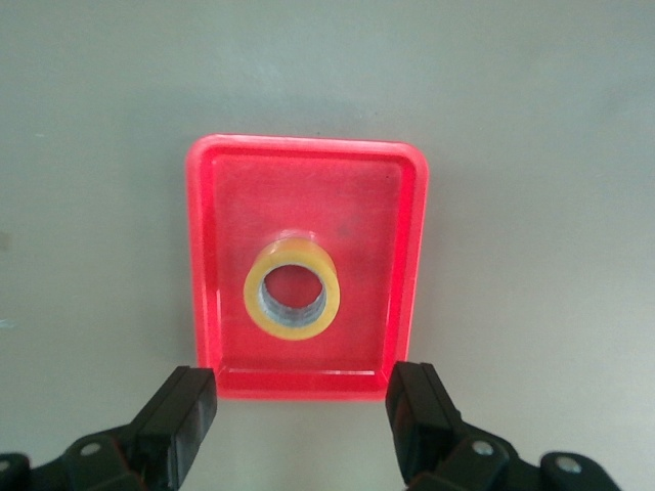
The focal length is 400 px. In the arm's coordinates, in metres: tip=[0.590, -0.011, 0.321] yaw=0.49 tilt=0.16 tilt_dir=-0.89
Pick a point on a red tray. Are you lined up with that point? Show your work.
Red tray: pixel (349, 196)
Where the gripper would land: (309, 223)
Offset right in the picture ≈ 0.048 m
Offset up in the picture ≈ 0.031 m
Picture right, in the arm's axes = (cos(yaw), sin(yaw)) = (cos(0.49), sin(0.49)) = (0.882, 0.471)
Picture up, in the arm's axes = (-sin(yaw), cos(yaw)) = (-0.471, 0.882)
Move = offset right * picture right + offset up * picture up = 0.048 * (0.882, 0.471) + 0.031 * (-0.471, 0.882) = (0.028, 0.050) m
New position = tip + move = (0.590, -0.011) + (0.028, 0.050) = (0.618, 0.039) m
Distance to move = sqrt(0.028^2 + 0.050^2) = 0.057 m
Lined up (within 0.02 m)? 0.057 >= 0.02, so no
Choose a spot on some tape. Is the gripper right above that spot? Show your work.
Tape: pixel (282, 321)
Where the gripper would land: (309, 223)
Offset right in the picture ≈ -0.035 m
Offset up in the picture ≈ -0.112 m
Picture right, in the arm's axes = (cos(yaw), sin(yaw)) = (cos(0.49), sin(0.49)) = (0.882, 0.471)
Picture up, in the arm's axes = (-sin(yaw), cos(yaw)) = (-0.471, 0.882)
Move = offset right * picture right + offset up * picture up = -0.035 * (0.882, 0.471) + (-0.112) * (-0.471, 0.882) = (0.022, -0.115) m
New position = tip + move = (0.590, -0.011) + (0.022, -0.115) = (0.612, -0.126) m
Distance to move = sqrt(0.022^2 + (-0.115)^2) = 0.117 m
Lined up (within 0.02 m)? 0.117 >= 0.02, so no
